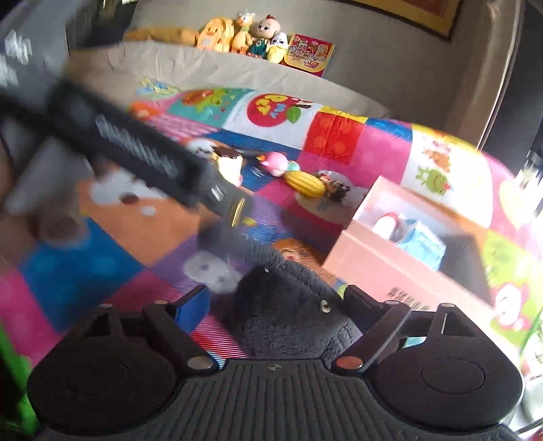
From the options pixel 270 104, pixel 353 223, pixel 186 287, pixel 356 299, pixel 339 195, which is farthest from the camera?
pixel 270 104

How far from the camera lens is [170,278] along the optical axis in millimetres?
196

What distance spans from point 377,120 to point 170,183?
0.499 m

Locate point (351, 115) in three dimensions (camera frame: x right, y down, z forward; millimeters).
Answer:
(156, -227, 463)

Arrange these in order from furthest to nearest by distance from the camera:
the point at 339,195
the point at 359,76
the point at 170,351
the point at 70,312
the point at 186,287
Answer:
the point at 359,76 → the point at 339,195 → the point at 186,287 → the point at 70,312 → the point at 170,351

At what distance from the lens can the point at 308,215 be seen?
34.7cm

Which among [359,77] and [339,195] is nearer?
[339,195]

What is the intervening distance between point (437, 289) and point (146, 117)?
0.691 meters

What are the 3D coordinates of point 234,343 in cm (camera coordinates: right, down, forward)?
(-2.9, 8.4, 16.8)

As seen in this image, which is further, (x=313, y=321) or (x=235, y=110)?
(x=235, y=110)

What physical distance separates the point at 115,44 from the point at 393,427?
260.8 cm

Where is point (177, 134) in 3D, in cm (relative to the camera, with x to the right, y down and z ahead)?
(-19.6, -18.7, 45.9)

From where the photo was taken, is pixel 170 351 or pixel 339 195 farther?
pixel 339 195

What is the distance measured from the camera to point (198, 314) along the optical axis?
0.356 ft

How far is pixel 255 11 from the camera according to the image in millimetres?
1126

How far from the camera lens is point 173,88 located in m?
1.238

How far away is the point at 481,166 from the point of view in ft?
1.311

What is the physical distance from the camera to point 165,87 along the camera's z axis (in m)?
1.213

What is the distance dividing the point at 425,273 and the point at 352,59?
124.7cm

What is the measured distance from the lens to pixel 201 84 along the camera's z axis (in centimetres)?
123.0

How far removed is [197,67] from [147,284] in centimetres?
146.6

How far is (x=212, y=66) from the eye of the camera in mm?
1177

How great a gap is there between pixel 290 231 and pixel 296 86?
0.982 m
